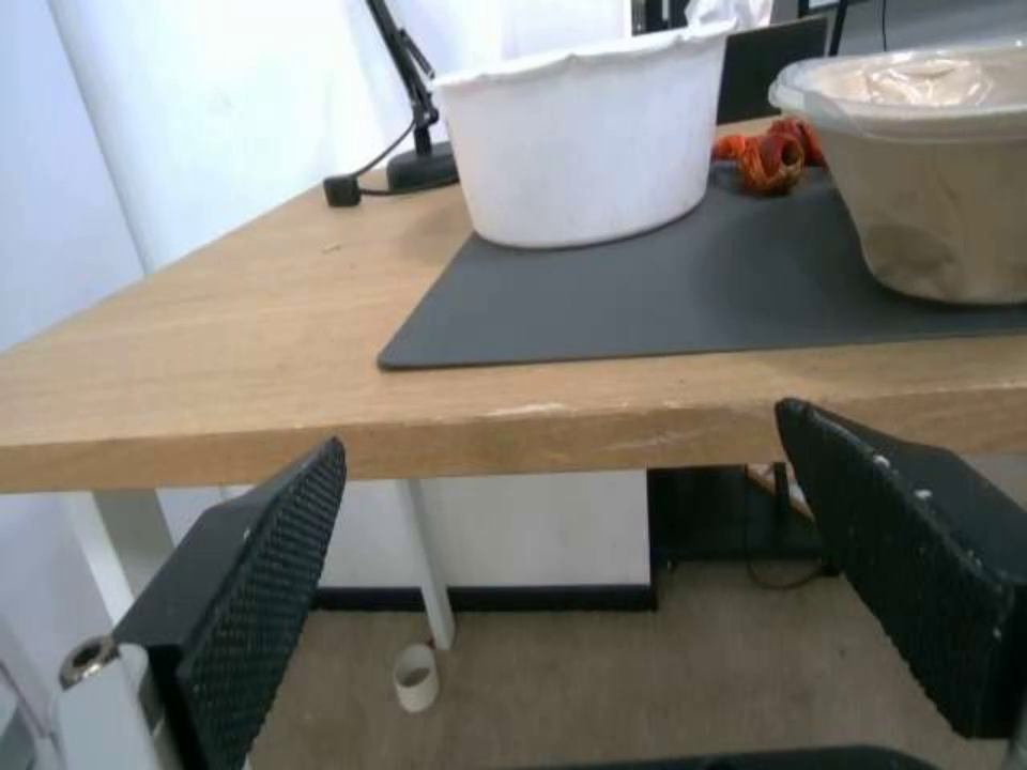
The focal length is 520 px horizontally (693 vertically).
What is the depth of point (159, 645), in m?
0.066
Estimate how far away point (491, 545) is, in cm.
110.7
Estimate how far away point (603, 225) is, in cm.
33.7
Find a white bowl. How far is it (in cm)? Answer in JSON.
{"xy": [583, 145], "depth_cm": 31.2}
